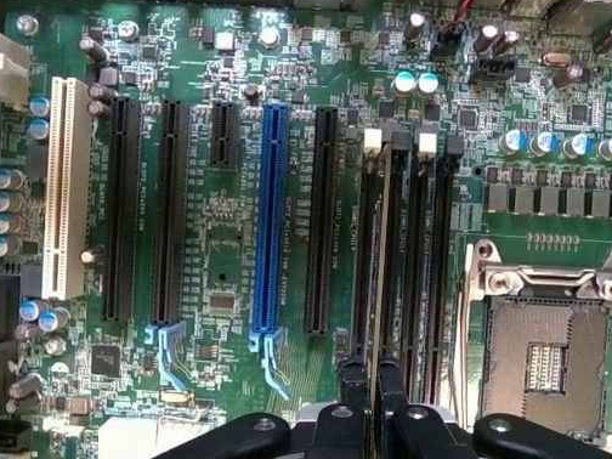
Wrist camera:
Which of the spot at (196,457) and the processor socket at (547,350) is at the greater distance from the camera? The processor socket at (547,350).
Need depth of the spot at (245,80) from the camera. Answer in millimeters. About 200 mm.
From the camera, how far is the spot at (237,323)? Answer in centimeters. About 19.9 cm.
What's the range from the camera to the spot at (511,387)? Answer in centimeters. About 18.9 cm.
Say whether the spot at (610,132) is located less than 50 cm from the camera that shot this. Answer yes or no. Yes.
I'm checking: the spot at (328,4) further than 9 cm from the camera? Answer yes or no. Yes.
